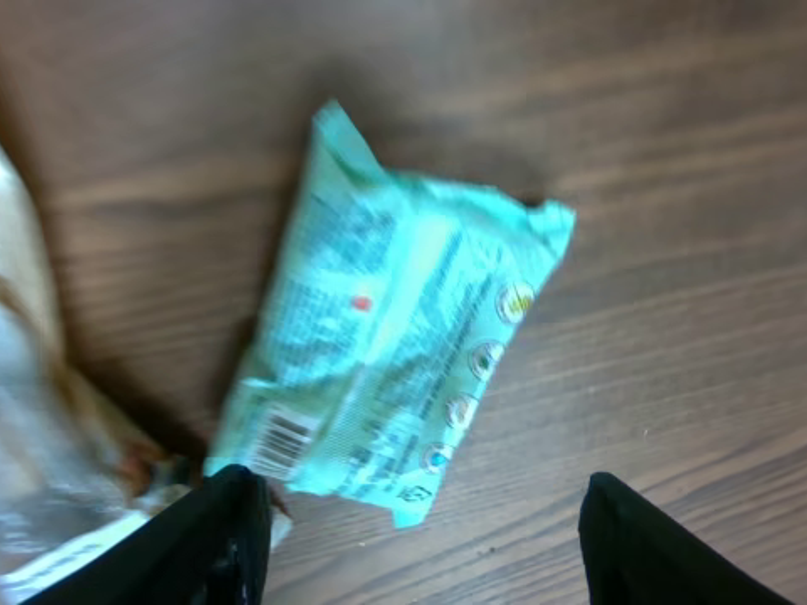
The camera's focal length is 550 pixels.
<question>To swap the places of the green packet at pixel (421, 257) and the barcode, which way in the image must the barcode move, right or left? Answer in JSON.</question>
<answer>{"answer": "right"}</answer>
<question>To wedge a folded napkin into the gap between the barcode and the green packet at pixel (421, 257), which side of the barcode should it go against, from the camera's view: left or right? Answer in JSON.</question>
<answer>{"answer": "right"}</answer>
